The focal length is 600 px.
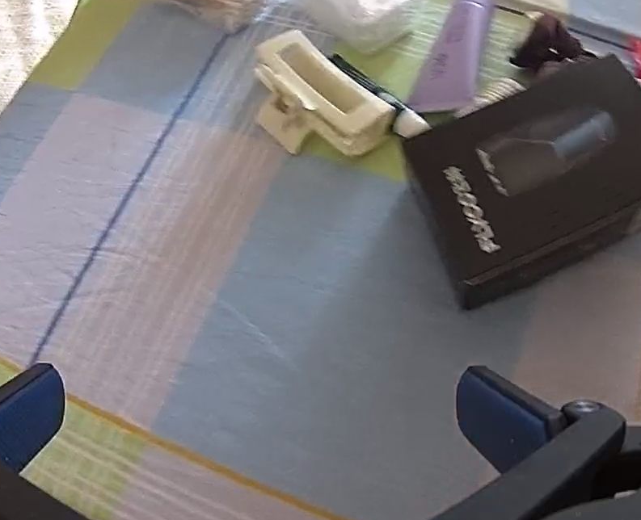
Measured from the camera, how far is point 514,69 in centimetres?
36.7

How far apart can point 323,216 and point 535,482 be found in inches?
9.80

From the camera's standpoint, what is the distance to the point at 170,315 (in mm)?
293

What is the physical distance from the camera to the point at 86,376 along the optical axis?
27.8cm

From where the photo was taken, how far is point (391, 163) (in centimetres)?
33.4

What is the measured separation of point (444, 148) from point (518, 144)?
0.036 meters

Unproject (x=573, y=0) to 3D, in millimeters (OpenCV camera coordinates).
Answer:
(196, -192, 398)

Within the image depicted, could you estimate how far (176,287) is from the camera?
30.0 centimetres

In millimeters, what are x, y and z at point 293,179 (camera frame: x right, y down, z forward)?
(-15, -44, 329)

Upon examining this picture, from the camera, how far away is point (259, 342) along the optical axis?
28.7 centimetres

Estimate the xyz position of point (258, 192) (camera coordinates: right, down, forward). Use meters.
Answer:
(-0.034, -0.037, 0.325)

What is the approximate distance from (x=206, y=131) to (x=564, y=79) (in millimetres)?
203

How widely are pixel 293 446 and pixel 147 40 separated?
28.2 centimetres

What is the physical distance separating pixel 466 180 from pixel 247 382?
0.138 metres

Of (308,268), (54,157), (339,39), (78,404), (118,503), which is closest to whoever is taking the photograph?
(118,503)

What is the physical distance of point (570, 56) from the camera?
0.333 m

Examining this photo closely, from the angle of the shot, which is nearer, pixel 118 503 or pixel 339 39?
pixel 118 503

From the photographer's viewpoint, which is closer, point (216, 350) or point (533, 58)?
point (216, 350)

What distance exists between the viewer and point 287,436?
0.876ft

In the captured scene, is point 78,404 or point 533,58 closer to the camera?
point 78,404

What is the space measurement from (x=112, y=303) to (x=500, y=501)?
0.844 feet

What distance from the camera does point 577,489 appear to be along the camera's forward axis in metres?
0.082

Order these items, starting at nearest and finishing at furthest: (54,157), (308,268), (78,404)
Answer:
(78,404), (308,268), (54,157)
